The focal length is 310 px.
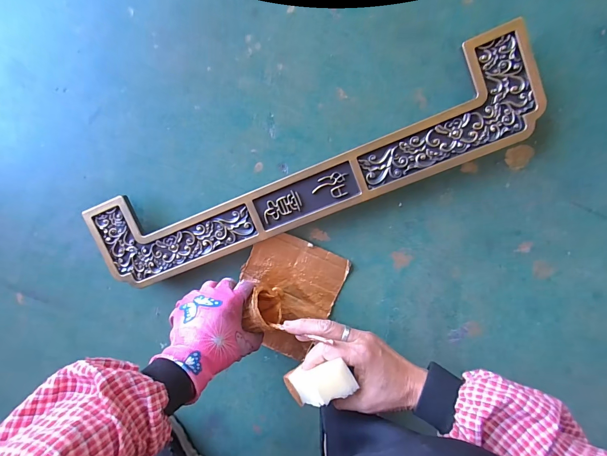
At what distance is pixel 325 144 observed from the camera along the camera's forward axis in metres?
0.422

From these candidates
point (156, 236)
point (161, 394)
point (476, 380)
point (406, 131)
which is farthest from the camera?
point (156, 236)

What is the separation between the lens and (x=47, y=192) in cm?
47.0

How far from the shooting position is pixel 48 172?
464mm

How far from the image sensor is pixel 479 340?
44.2cm

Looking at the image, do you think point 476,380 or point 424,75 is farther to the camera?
point 424,75

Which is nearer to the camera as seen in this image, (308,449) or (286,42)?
(286,42)

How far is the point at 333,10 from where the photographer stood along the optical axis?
1.289ft

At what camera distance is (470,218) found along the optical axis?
41.8 cm

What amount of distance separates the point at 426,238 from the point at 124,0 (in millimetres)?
514

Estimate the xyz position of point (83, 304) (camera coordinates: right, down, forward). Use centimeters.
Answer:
(-34.6, 12.0, 49.2)

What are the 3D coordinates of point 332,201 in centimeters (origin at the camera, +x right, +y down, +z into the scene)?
(3.8, -3.5, 40.6)

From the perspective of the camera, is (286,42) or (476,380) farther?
(286,42)

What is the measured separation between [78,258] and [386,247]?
0.461 m

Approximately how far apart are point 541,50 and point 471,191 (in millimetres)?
186

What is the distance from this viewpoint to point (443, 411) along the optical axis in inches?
11.57

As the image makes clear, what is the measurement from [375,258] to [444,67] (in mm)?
259

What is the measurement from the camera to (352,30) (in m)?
0.394

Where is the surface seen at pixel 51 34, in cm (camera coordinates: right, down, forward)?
(-34.5, -26.5, 42.8)

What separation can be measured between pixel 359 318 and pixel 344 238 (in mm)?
120

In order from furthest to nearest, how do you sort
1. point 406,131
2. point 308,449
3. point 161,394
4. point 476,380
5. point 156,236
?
1. point 308,449
2. point 156,236
3. point 406,131
4. point 476,380
5. point 161,394

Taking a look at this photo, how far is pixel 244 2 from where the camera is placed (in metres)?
0.399

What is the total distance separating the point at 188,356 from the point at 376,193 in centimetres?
28.4
